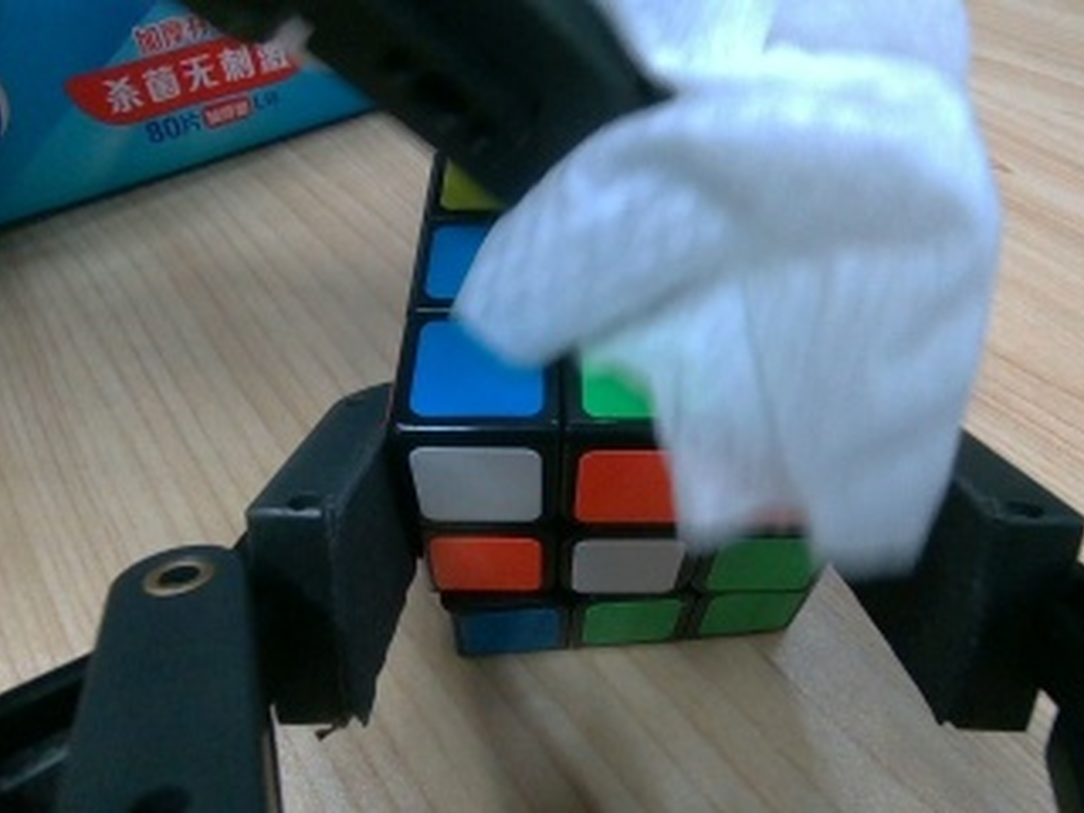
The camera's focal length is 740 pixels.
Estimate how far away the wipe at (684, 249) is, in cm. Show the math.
Real size: about 4.5 cm
Edges: (501, 218), (989, 301)
Apparent size = sqrt((989 - 501)^2 + (301 - 218)^2) = 495 px
Distance from the camera = focal length * real size / apparent size = 740 * 4.5 / 495 = 6.7 cm
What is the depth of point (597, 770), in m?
0.107
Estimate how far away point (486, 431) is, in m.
0.069
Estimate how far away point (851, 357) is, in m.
0.064
